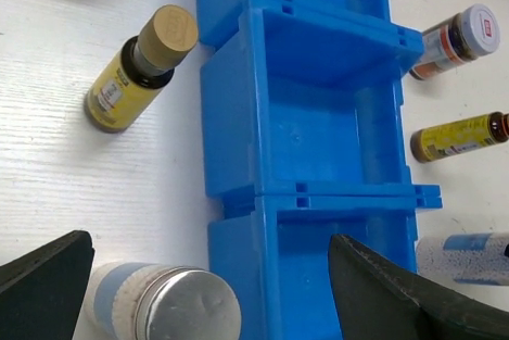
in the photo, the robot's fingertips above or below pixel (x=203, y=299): Above
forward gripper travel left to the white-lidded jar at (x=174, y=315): 0.7 cm
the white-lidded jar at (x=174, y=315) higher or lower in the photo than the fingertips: Lower
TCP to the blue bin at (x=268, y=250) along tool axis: 7.6 cm
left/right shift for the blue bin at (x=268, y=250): 3.6 cm to the right
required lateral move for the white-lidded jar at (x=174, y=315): Left
